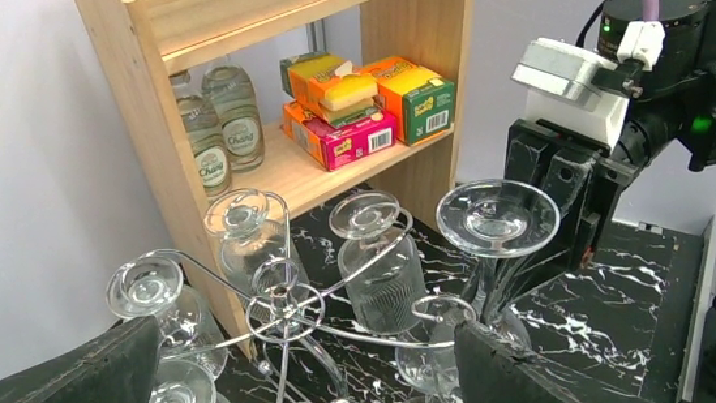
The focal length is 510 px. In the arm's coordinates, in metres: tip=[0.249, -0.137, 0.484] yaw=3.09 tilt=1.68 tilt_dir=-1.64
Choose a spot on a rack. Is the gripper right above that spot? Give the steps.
Rack: at (164, 29)
Where the gripper would land: below the image
Offset right in the image ≈ -0.126 m
Offset up in the image ≈ 0.352 m
Image right, in the arm's axes = (cos(yaw), sin(yaw)) = (cos(3.09), sin(3.09)) = (-0.999, 0.052)
Image up, in the arm's axes = (-sin(yaw), cos(yaw)) = (-0.052, -0.999)
Move = offset right × image right + offset up × image up = -0.126 × (-0.999, 0.052) + 0.352 × (-0.052, -0.999) = (0.108, -0.358) m
New position = tip + move = (0.249, -0.137) + (0.108, -0.358) = (0.357, -0.495) m
Distance to move = √(0.108² + (-0.358)²) = 0.374 m
Lined up (within 0.02 m)? 0.374 ≥ 0.02, so no
